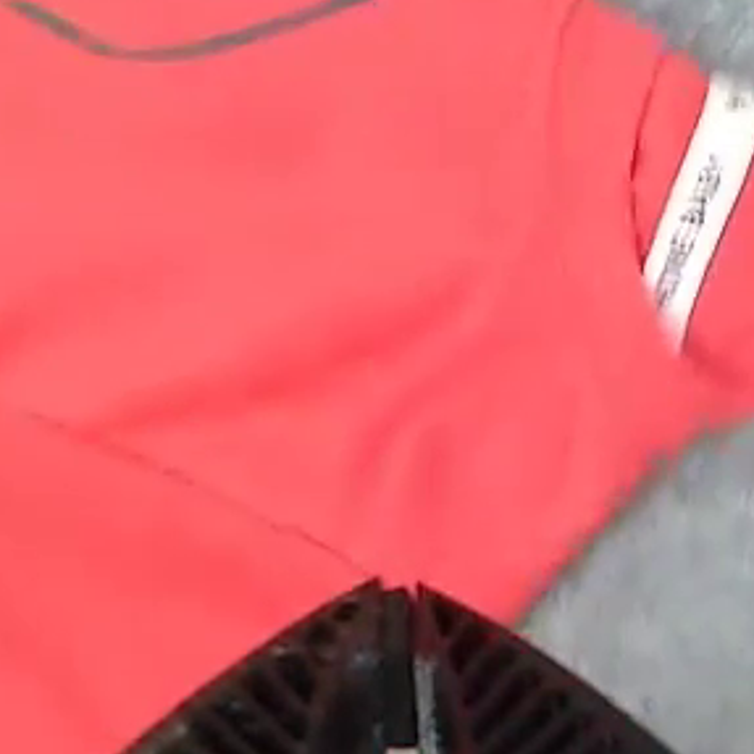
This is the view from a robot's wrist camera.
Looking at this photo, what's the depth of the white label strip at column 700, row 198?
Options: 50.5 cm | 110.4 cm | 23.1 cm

23.1 cm

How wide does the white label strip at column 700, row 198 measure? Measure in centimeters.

1.3 cm

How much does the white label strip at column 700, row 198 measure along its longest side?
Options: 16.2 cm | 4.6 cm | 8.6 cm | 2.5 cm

4.6 cm

